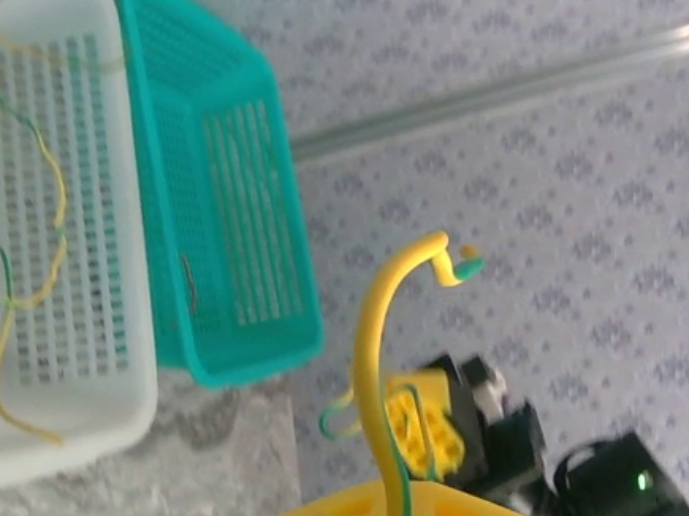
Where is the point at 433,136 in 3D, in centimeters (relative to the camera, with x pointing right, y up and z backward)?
(13.2, 17.9, -91.9)

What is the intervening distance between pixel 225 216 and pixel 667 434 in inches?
23.35

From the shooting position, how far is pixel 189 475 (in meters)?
0.611

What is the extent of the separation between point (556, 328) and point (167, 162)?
0.518m

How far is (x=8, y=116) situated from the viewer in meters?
0.486

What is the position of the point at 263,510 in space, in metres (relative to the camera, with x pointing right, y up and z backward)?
(-0.093, -0.293, -0.716)

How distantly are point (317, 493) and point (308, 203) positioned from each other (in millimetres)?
430

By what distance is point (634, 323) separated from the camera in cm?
75.9

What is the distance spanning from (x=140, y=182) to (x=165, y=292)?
0.291 feet

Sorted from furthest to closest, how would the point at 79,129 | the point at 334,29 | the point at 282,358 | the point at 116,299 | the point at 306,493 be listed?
the point at 306,493, the point at 334,29, the point at 282,358, the point at 79,129, the point at 116,299

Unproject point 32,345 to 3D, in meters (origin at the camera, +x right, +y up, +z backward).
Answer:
(-0.216, -0.061, -0.445)

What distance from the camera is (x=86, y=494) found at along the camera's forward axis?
0.492 metres

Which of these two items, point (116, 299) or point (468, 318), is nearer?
point (116, 299)

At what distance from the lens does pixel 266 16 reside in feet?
2.299

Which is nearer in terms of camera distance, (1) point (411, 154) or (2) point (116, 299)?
(2) point (116, 299)

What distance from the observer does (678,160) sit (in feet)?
2.559

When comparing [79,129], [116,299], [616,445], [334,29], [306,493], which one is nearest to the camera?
[616,445]

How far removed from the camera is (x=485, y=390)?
45.6cm

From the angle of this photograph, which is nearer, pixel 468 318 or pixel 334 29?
pixel 334 29

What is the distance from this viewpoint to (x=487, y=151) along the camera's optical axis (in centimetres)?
88.3

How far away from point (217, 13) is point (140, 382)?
0.434 m

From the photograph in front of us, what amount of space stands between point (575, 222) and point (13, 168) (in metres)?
0.648

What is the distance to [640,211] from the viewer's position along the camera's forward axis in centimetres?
78.5
